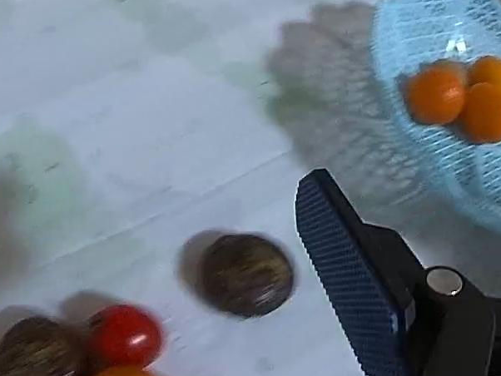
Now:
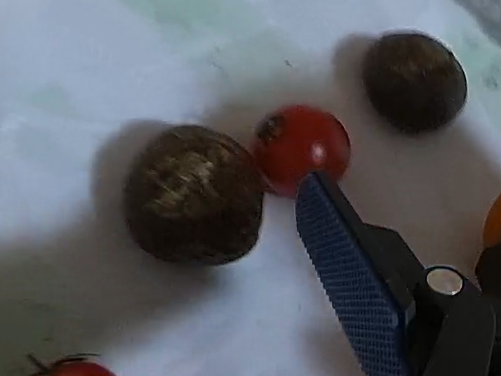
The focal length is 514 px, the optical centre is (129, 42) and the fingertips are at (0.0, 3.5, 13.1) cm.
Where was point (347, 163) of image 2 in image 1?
[160, 349]
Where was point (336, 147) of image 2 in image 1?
[148, 338]
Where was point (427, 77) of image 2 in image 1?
[251, 277]
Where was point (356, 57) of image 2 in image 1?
[197, 257]
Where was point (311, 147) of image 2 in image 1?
[128, 338]
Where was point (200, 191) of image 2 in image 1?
[36, 369]
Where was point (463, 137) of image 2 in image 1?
[289, 320]
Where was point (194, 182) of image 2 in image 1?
[33, 363]
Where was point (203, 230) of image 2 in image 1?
out of view
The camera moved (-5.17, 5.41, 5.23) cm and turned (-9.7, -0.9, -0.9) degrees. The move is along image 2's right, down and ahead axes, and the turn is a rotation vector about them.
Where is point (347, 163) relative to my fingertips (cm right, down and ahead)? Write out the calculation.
Match in image 1: (160, 349)
Lens distortion: too large to triangulate
Depth ≈ 13.9 cm
Right of the camera ≈ 6.4 cm
Down from the camera ≈ 3.6 cm
Offset = (right, down, depth) - fingertips = (6.4, 3.6, 13.9) - (0.0, 3.5, 13.1) = (6.4, 0.1, 0.8) cm
Would the fingertips close on that exact spot? no
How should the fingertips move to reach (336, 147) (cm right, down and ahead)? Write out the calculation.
Match in image 1: (148, 338)
Lens distortion: too large to triangulate
Depth ≈ 13.7 cm
Right of the camera ≈ 5.9 cm
Down from the camera ≈ 3.0 cm
Offset = (right, down, depth) - fingertips = (5.9, 3.0, 13.7) - (0.0, 3.5, 13.1) = (5.9, -0.5, 0.6) cm
Would the fingertips close on that exact spot? no
